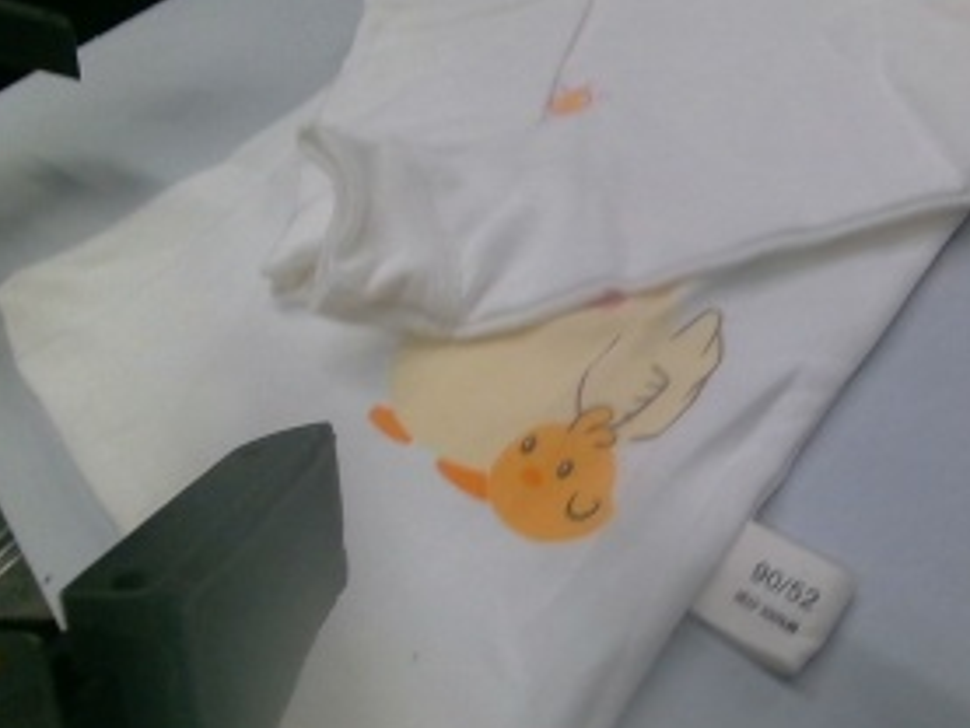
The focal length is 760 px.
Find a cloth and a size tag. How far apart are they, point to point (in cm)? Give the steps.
Cloth: at (565, 449), depth ≈ 17.7 cm
Size tag: at (772, 600), depth ≈ 14.3 cm
Gap across the image ≈ 4.8 cm
Depth gap = 17.7 - 14.3 = 3.4 cm
Distance = √(gap across the image² + depth gap²) = √(4.8² + 3.4²) = 5.9 cm
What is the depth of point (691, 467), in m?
0.165
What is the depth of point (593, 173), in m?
0.241
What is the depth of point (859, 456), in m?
0.157
